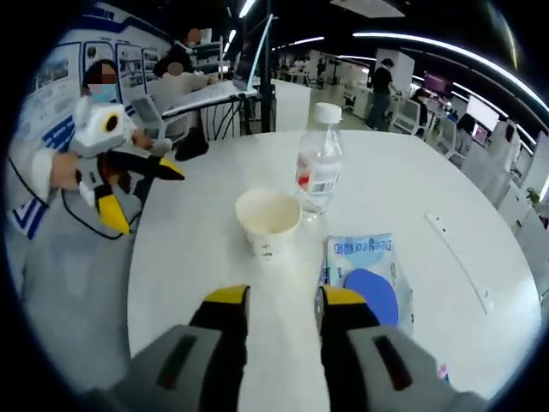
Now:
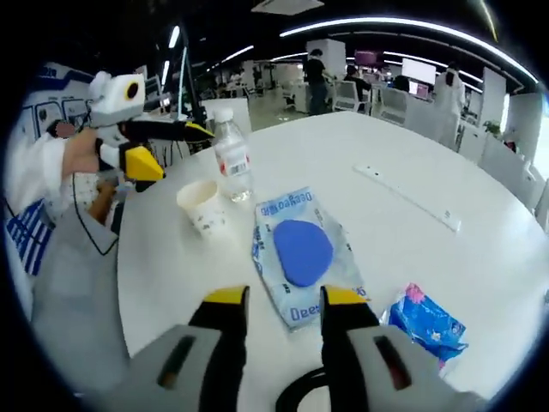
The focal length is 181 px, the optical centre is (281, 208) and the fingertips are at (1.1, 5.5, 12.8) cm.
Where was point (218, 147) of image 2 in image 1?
[308, 152]
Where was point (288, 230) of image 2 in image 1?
[361, 282]
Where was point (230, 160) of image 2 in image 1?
[318, 174]
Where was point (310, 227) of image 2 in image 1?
[383, 285]
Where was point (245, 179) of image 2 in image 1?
[324, 201]
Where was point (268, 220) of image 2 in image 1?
[340, 261]
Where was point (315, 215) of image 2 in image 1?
[390, 269]
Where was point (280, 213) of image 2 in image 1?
[354, 255]
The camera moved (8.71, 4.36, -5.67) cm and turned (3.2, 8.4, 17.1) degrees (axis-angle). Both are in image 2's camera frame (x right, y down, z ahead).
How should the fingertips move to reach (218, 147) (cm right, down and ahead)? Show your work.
Match in image 1: (308, 152)
Lens distortion: too large to triangulate
Estimated depth ≈ 27.2 cm
Right of the camera ≈ -10.5 cm
Down from the camera ≈ -10.1 cm
From the fingertips = (right, down, depth) - fingertips = (-10.5, -10.1, 27.2) - (1.1, 5.5, 12.8) = (-11.6, -15.6, 14.4) cm
Between the fingers? no
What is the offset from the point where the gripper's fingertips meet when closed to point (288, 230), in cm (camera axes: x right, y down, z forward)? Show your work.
Match in image 1: (361, 282)
Lens distortion: too large to triangulate
Estimated depth ≈ 26.6 cm
Right of the camera = (x - centre x) · depth / focal length = (288 - 281) · 26.6 / 181 = 1.0 cm
Down from the camera = (y - centre y) · depth / focal length = (230 - 208) · 26.6 / 181 = 3.2 cm
From the fingertips = (right, down, depth) - fingertips = (1.0, 3.2, 26.6) - (1.1, 5.5, 12.8) = (-0.1, -2.3, 13.8) cm
Between the fingers? no
